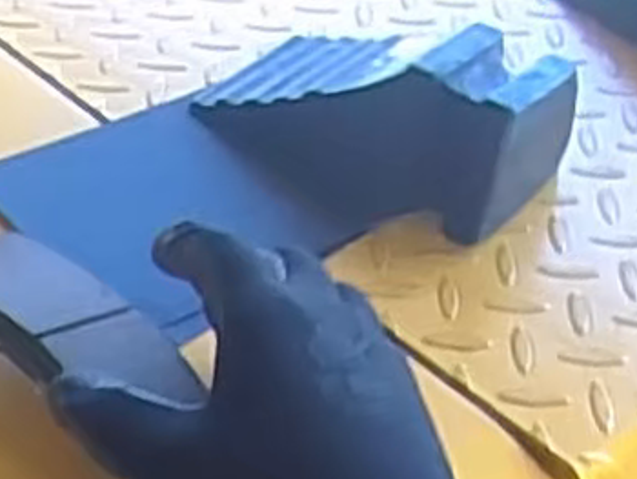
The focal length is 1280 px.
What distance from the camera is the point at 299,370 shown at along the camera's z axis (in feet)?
1.26

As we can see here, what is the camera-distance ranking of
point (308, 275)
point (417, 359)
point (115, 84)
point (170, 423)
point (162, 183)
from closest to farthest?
point (170, 423) → point (308, 275) → point (417, 359) → point (162, 183) → point (115, 84)

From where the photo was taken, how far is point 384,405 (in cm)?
39.5

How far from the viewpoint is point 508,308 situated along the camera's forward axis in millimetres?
547

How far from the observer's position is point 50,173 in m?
0.59

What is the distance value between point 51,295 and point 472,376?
0.549ft

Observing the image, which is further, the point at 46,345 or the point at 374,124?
the point at 374,124

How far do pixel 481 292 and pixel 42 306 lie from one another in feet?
0.62

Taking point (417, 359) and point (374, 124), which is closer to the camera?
point (417, 359)

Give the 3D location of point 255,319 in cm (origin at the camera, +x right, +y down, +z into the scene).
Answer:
(-2.0, 2.5, 39.8)

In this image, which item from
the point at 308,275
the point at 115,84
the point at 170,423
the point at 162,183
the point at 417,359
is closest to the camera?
the point at 170,423

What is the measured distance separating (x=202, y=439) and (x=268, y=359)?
0.102 feet

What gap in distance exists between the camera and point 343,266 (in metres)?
0.56

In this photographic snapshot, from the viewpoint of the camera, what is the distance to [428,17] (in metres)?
0.76

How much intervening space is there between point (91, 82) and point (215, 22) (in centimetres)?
9.8

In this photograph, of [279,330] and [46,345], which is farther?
[46,345]

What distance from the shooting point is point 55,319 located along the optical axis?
0.48m

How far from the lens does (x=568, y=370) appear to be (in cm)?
51.7

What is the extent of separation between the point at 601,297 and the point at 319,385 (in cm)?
21.7

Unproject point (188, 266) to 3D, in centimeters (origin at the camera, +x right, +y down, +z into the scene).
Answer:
(-4.4, 0.9, 43.7)

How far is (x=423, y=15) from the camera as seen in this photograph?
770 millimetres

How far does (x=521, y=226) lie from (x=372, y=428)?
0.791 ft

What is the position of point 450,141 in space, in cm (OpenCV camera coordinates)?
(5.9, -4.4, 57.6)
